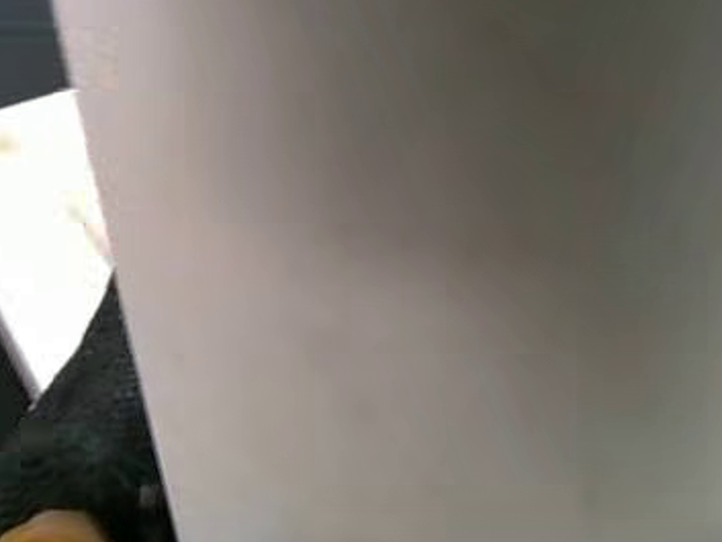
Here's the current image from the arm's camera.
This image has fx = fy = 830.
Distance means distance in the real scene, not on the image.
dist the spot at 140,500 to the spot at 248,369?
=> 1.4cm.
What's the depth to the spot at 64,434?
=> 6.4cm.
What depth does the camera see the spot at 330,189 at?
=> 5.0cm.
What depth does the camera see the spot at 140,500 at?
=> 6.3cm.
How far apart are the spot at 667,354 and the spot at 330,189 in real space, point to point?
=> 2.5cm.
